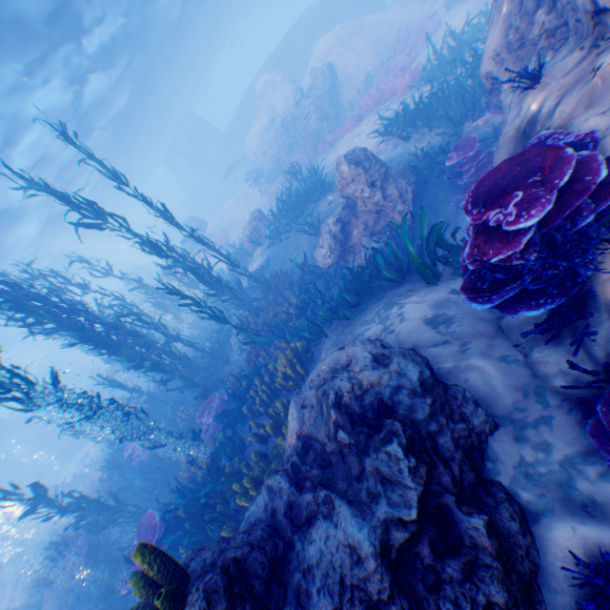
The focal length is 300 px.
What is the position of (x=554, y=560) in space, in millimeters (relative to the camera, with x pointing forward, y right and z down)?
(2469, 2017, 2071)

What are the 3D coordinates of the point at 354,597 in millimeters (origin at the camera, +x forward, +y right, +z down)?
(2660, 428, 2548)

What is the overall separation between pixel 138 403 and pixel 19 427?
87.6 ft

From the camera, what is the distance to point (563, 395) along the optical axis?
119 inches

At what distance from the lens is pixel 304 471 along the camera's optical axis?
13.0ft

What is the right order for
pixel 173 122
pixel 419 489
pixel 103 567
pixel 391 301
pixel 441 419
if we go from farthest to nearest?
pixel 173 122 > pixel 103 567 > pixel 391 301 > pixel 441 419 > pixel 419 489

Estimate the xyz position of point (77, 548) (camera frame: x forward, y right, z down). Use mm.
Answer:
(10641, -7931, 8496)

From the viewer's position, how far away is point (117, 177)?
8.84 meters

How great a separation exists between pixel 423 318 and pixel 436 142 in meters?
7.36

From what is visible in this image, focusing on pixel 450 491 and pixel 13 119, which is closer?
pixel 450 491

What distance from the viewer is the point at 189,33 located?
2700 cm

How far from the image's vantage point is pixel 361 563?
2.70m

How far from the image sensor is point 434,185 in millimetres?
8766

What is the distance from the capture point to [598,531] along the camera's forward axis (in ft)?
7.94

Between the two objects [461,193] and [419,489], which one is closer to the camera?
[419,489]

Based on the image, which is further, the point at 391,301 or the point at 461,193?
the point at 461,193

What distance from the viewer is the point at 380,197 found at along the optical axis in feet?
27.5

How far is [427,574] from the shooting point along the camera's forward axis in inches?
101

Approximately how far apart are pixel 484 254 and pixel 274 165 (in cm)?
2183

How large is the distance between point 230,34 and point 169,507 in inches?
2063

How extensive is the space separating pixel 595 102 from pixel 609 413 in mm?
3285

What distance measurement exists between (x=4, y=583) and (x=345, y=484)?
28.5 m

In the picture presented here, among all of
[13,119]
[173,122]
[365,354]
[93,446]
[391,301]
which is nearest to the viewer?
[365,354]
